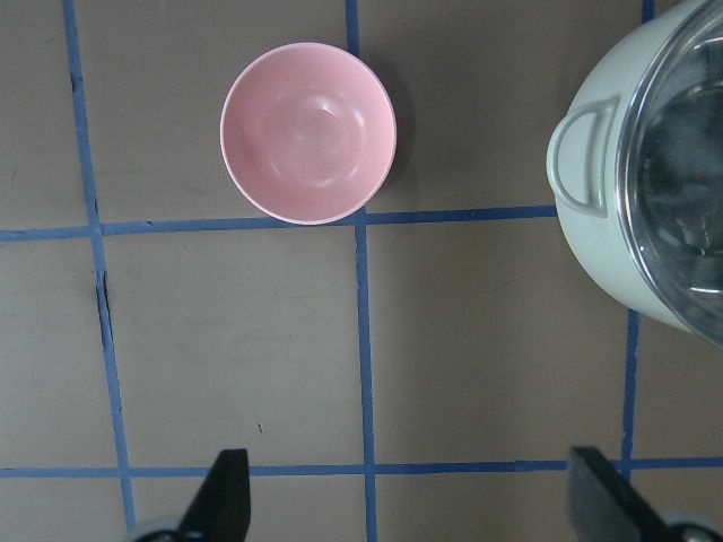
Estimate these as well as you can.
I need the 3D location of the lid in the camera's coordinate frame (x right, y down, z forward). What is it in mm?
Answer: (238, -103, 406)
